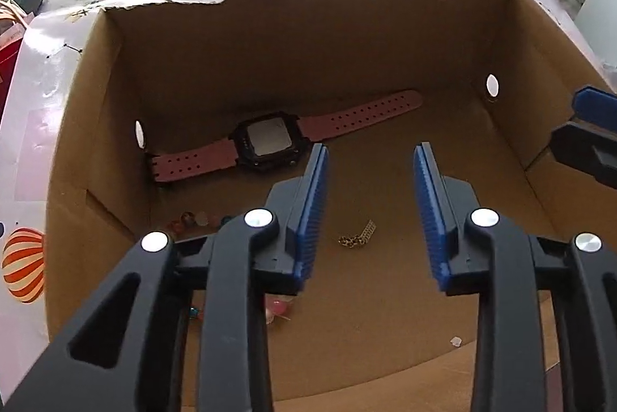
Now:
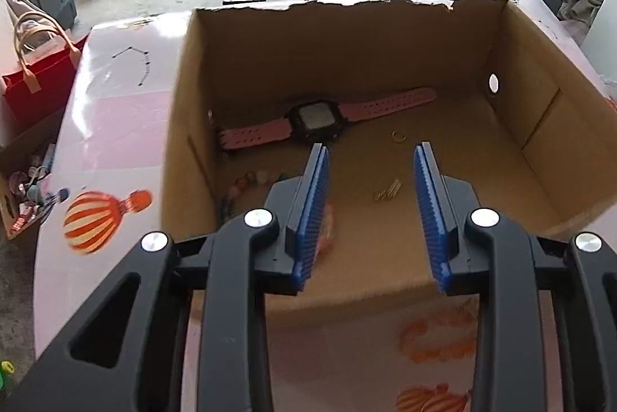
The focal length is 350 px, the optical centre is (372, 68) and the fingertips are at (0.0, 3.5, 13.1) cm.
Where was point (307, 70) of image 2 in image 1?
[256, 77]
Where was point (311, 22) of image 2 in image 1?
[260, 15]
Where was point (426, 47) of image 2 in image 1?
[411, 43]
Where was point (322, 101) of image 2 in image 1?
[277, 115]
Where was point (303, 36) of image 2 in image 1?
[252, 32]
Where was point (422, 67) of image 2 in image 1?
[405, 68]
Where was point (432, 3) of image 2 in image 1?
out of view
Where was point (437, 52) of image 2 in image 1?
[424, 49]
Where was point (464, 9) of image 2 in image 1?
out of view
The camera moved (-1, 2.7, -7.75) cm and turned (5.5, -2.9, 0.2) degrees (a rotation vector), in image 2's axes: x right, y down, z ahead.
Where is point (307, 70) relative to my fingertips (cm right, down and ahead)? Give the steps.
Match in image 1: (256, 77)
Lens distortion: small
Without the rotation = (256, 77) rotated by (-5.5, 2.9, -0.2) degrees = (275, 111)
Disparity in y = 111 − 70 = 41 px
Pixels from centre = 111 − 68 = 43 px
Depth = (focal length × move down − pixels from centre × move ahead) / disparity = (350 × 2.7 − 43 × (-7.75)) / 41 = (945 − (-333.25)) / 41 = 1278.25 / 41 = 31.2 cm
Right of the camera = (x − centre x) × depth / focal length = (307 − 372) × 31.2 / 350 = -5.8 cm
Down from the camera = (y − centre y) × depth / focal length = (70 − 68) × 31.2 / 350 = 0.2 cm
Offset = (right, down, depth) − fingertips = (-5.8, 0.2, 31.2) − (0.0, 3.5, 13.1) = (-5.8, -3.3, 18.1) cm
Between the fingers? no
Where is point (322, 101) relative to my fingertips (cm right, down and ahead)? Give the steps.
Match in image 1: (277, 115)
Lens distortion: small
Without the rotation = (277, 115) rotated by (-5.5, 2.9, -0.2) degrees = (295, 149)
Disparity in y = 149 − 101 = 48 px
Pixels from centre = 149 − 68 = 81 px
Depth = (focal length × move down − pixels from centre × move ahead) / disparity = (350 × 2.7 − 81 × (-7.75)) / 48 = (945 − (-627.75)) / 48 = 1572.75 / 48 = 32.8 cm
Right of the camera ≈ -4.8 cm
Down from the camera ≈ 3.2 cm
Offset = (right, down, depth) − fingertips = (-4.8, 3.2, 32.8) − (0.0, 3.5, 13.1) = (-4.8, -0.3, 19.7) cm
Between the fingers? no
